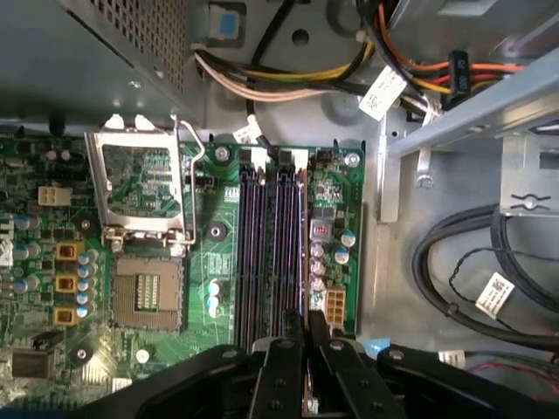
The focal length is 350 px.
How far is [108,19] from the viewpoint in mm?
96

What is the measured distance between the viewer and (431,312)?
0.207 metres

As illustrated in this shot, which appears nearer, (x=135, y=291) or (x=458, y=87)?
(x=458, y=87)

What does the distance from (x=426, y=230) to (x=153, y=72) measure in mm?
168

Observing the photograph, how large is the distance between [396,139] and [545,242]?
4.28 inches

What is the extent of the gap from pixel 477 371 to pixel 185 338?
0.173m

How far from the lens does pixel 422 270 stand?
0.661 ft

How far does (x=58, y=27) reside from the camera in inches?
3.36

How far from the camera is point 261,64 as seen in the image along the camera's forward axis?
0.200 metres

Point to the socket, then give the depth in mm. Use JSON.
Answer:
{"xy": [144, 188], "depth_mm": 195}

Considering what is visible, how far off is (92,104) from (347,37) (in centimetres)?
14.2

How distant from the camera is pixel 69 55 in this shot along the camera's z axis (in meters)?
0.103

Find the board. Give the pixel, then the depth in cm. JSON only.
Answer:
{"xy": [53, 288], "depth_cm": 19.7}

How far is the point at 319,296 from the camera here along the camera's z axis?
18.7 centimetres

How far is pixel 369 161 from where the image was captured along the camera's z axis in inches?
7.88

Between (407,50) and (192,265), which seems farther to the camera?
(192,265)

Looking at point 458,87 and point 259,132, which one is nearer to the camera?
point 458,87

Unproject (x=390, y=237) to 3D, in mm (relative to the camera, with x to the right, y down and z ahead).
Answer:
(66, 15, 207)

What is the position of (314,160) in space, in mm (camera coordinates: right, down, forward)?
(19, -29, 190)
